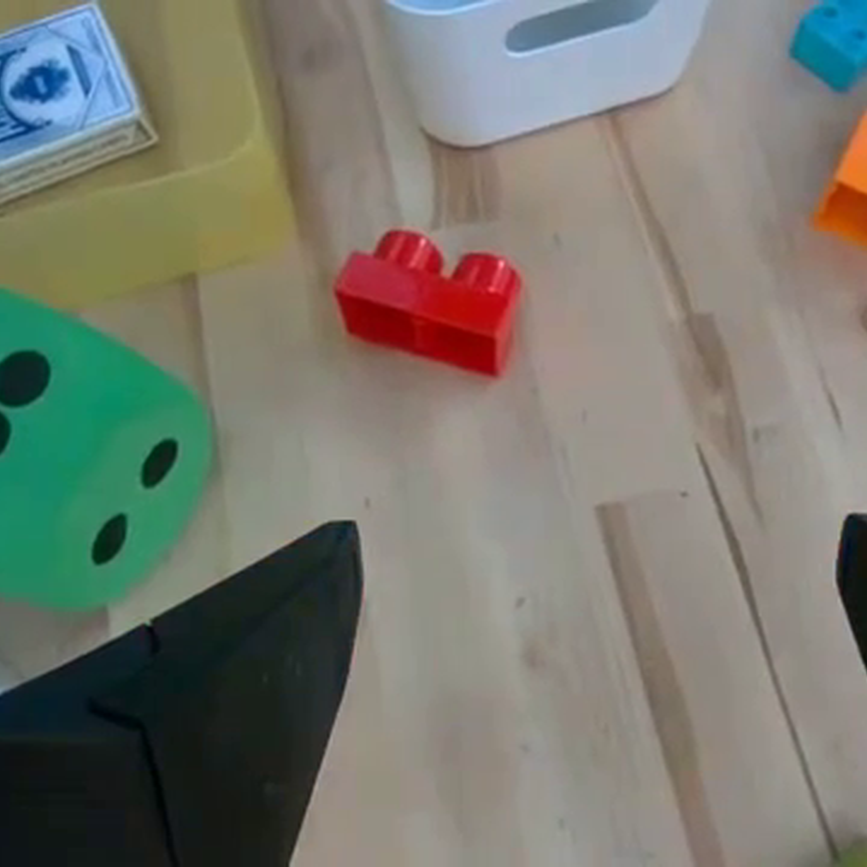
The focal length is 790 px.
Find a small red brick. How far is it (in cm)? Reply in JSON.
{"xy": [427, 299], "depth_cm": 27.8}
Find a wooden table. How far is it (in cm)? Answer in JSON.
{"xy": [574, 434], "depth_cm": 29.7}
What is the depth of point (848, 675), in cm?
27.0
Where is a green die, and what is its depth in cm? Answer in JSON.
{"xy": [1, 444], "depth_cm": 21.4}
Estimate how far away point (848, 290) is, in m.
0.316
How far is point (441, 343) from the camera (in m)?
0.294
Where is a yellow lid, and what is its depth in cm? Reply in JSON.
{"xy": [225, 179], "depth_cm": 26.6}
